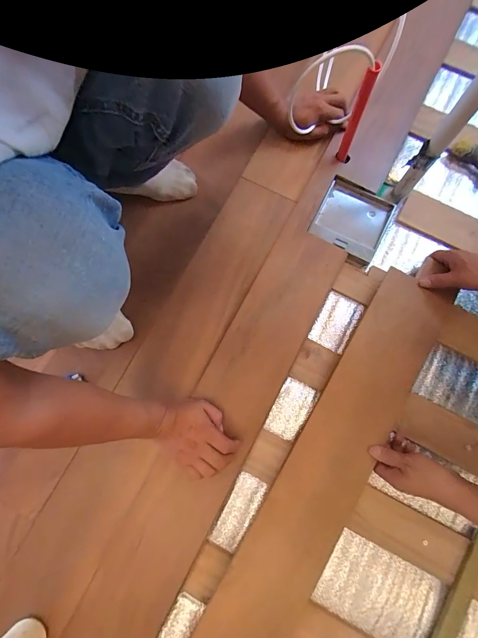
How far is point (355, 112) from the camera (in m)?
0.530
